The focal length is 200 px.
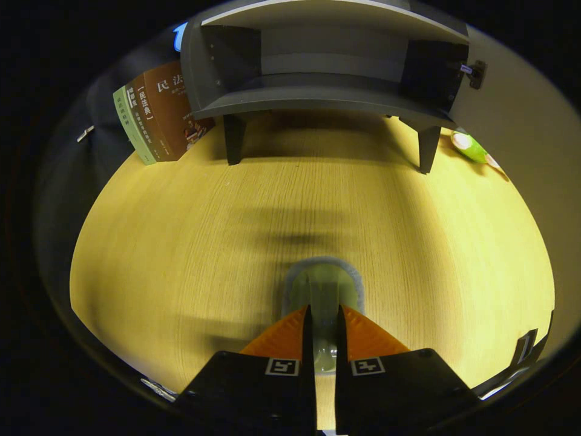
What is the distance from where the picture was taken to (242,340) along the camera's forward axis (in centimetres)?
16.5

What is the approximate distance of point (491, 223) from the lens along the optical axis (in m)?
0.185

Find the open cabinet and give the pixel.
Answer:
(321, 72)

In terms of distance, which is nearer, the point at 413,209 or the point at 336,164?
the point at 413,209

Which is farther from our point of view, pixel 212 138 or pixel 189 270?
pixel 212 138

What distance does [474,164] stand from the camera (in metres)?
0.255

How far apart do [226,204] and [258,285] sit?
13.4cm

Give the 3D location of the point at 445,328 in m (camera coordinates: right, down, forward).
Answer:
(0.163, 0.141, 0.133)

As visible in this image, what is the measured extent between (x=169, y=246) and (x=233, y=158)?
18.4 centimetres

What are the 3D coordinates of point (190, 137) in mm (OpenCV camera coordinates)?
(-232, -202, 368)

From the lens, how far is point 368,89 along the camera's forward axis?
9.27 inches

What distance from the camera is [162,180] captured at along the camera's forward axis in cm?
33.0

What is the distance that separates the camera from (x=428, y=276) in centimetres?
17.2

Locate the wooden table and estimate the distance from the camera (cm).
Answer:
(187, 242), 24.2 cm

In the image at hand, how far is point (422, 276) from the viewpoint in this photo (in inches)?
6.84

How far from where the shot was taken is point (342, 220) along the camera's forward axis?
228mm

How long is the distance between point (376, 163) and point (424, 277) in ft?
0.660

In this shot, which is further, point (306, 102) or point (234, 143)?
point (234, 143)

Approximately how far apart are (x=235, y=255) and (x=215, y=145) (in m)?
0.272
